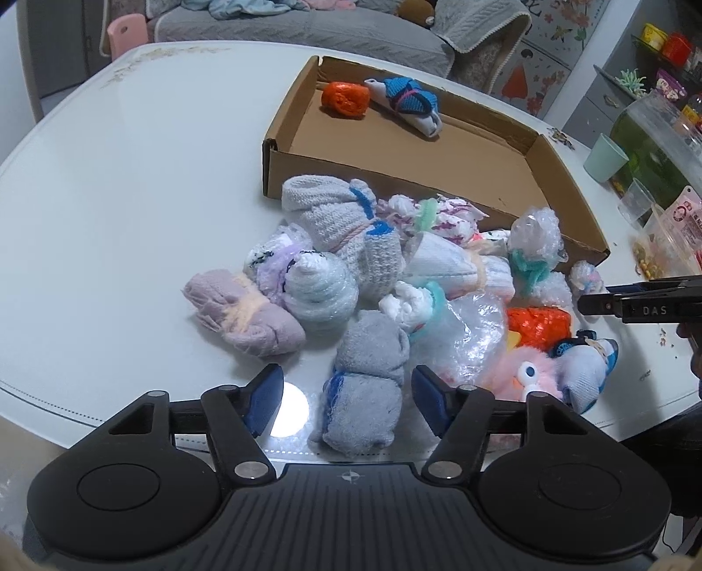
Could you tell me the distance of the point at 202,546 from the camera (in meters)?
0.04

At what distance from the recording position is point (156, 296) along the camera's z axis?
0.18 meters

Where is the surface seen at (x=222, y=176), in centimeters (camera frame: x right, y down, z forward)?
(-10.7, -10.0, 24.7)

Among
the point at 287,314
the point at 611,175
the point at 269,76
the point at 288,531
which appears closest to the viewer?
the point at 288,531

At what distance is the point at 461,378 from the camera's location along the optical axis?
14.7 cm

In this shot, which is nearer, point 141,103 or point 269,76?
point 141,103

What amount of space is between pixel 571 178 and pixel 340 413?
1.195 feet

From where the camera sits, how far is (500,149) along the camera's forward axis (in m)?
0.38

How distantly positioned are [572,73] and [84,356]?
196.6 centimetres

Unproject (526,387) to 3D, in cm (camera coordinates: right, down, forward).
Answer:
(9.2, 4.7, 15.1)

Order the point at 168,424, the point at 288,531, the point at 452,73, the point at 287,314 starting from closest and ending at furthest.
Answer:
1. the point at 288,531
2. the point at 168,424
3. the point at 287,314
4. the point at 452,73

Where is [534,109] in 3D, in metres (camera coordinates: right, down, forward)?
(0.957, -0.982, 1.318)

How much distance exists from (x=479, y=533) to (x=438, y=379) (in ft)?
0.27

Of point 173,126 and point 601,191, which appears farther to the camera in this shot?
point 601,191

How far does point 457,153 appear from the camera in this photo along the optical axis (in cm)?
34.0

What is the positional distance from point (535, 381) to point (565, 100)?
69.35 inches

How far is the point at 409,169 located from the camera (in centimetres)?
29.5

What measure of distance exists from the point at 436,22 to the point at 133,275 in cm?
158.3

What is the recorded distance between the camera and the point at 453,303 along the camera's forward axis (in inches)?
6.75

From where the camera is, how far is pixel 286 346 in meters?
0.16

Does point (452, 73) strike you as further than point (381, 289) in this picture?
Yes

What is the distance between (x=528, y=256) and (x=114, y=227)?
0.30 meters

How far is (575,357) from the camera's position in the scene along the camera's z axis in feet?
0.58
